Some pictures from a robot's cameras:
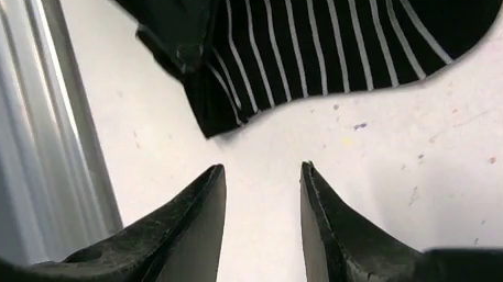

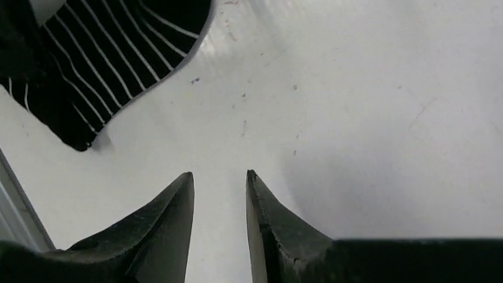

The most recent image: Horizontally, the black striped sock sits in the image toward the left.
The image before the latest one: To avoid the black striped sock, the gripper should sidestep left.
